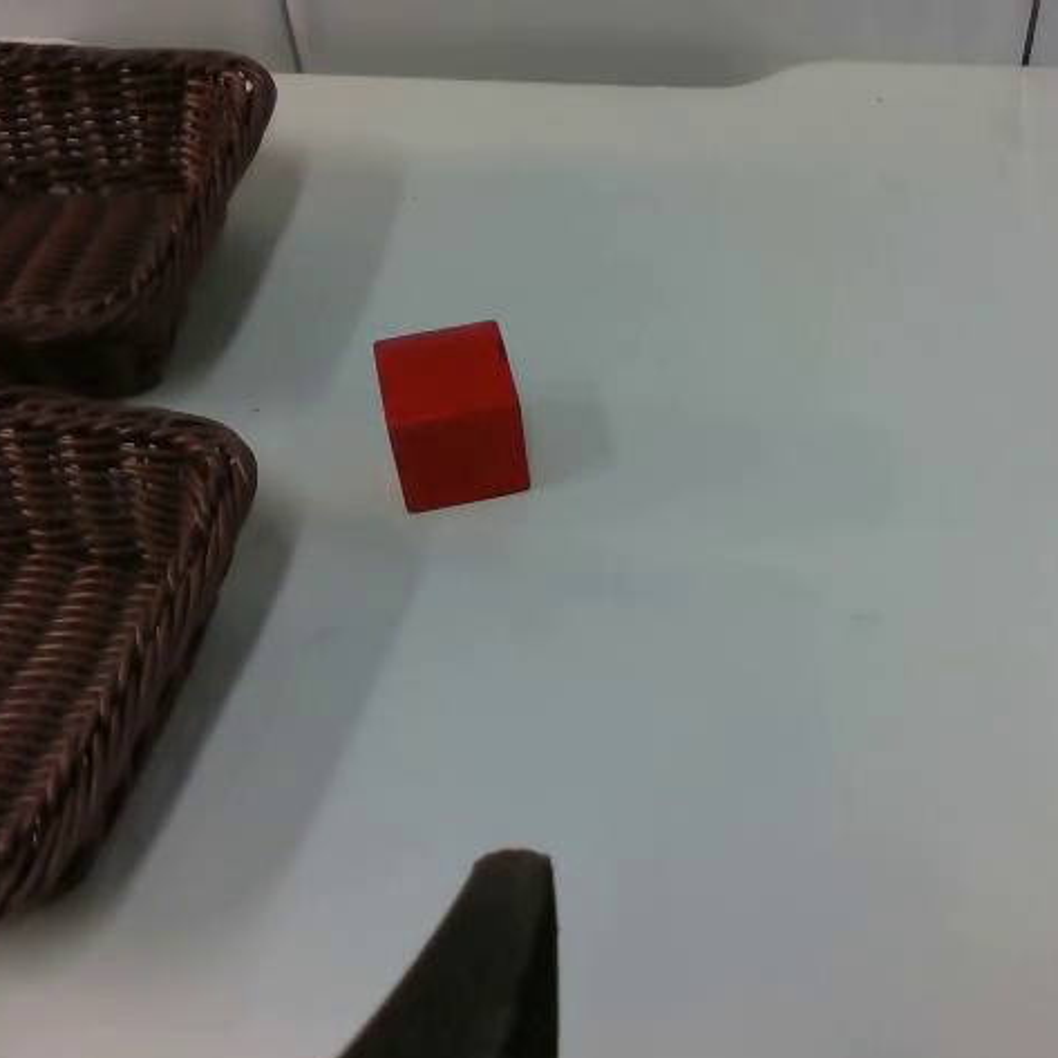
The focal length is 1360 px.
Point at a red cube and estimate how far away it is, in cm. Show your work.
Location: (448, 417)
Opposite edges: (436, 331), (470, 502)
Apparent size = √((470 - 436)² + (502 - 331)²) = 174 px
Actual size ≈ 6.7 cm
Distance from the camera = focal length · actual size / apparent size = 1360 · 6.7 / 174 = 52.4 cm
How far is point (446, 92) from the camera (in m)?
0.725
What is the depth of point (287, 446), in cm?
55.6
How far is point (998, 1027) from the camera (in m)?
0.386
